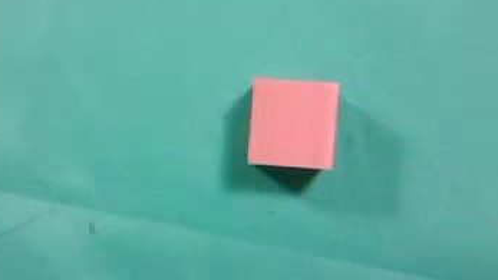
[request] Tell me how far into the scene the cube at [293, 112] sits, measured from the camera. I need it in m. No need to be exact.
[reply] 0.26 m
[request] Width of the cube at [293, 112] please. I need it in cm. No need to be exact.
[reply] 3 cm
